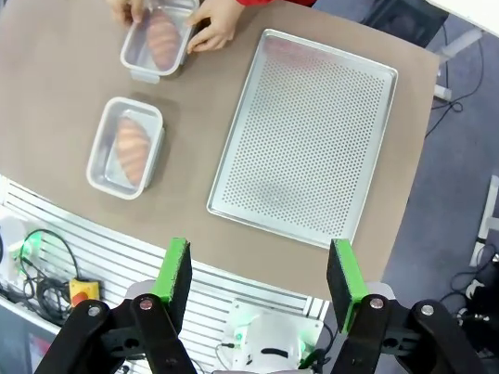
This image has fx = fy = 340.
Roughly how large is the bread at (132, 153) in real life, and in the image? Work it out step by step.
Actual span ≈ 12.9 cm
Opposite edges: (130, 182), (135, 121)
Span in the image = sqrt((135 - 130)^2 + (182 - 121)^2) = 61 px
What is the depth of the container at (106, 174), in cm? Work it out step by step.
Actual span ≈ 19.3 cm
Opposite edges: (113, 194), (139, 101)
Span in the image = sqrt((139 - 113)^2 + (194 - 101)^2) = 97 px
Distance = focal length * actual span / span in the image = 340 * 19.3 / 97 = 67.6 cm
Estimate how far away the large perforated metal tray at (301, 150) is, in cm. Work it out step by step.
Actual span ≈ 40.9 cm
Opposite edges: (276, 233), (333, 48)
Span in the image = sqrt((333 - 276)^2 + (233 - 48)^2) = 194 px
Distance = focal length * actual span / span in the image = 340 * 40.9 / 194 = 71.7 cm
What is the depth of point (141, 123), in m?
0.694
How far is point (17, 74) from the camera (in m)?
0.709
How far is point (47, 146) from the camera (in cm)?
69.8
